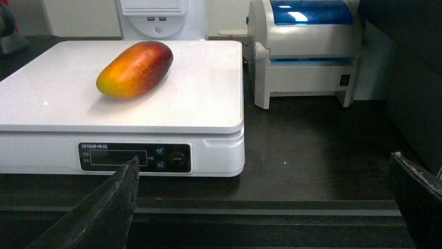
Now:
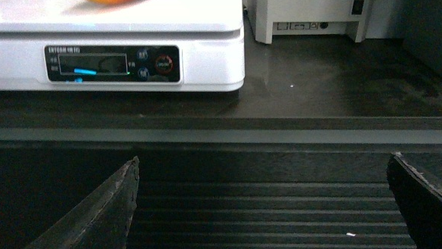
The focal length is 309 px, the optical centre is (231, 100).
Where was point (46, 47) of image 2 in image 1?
[79, 144]
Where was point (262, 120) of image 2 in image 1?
[259, 202]
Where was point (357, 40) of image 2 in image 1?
[344, 105]
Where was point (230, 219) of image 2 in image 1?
out of view
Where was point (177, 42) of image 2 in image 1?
[188, 140]
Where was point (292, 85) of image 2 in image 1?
[285, 162]
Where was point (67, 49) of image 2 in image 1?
[97, 146]
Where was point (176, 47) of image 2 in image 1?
[188, 145]
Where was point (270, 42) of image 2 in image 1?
[267, 107]
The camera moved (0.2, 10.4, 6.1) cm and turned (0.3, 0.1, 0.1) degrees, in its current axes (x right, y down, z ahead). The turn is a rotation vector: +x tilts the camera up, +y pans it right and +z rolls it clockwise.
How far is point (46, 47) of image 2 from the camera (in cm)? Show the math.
In image 1: (79, 144)
Lens distortion: small
Corrected for the turn = (79, 144) rotated by (-0.3, -0.1, -0.1) degrees = (78, 146)
Shift in y = 146 - 47 = 99 px
Pixels from centre = 146 - 100 = 46 px
Depth = (focal length * move down - pixels from centre * move ahead) / shift = (309 * 10.4 - 46 * 6.1) / 99 = (3213.6 - 280.6) / 99 = 2933 / 99 = 29.6 cm
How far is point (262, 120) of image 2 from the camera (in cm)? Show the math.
In image 1: (259, 202)
Lens distortion: small
Corrected for the turn = (259, 202) rotated by (-0.3, -0.1, -0.1) degrees = (259, 204)
Shift in y = 204 - 120 = 84 px
Pixels from centre = 204 - 100 = 104 px
Depth = (focal length * move down - pixels from centre * move ahead) / shift = (309 * 10.4 - 104 * 6.1) / 84 = (3213.6 - 634.4) / 84 = 2579.2 / 84 = 30.7 cm
